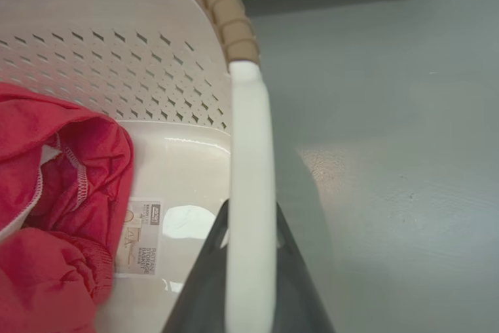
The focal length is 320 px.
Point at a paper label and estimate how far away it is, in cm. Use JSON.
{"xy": [137, 254], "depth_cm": 23.7}
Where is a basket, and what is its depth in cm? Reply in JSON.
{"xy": [99, 21], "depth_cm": 17.2}
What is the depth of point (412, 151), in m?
0.234
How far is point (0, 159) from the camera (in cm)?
17.9
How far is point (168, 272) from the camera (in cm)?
23.4
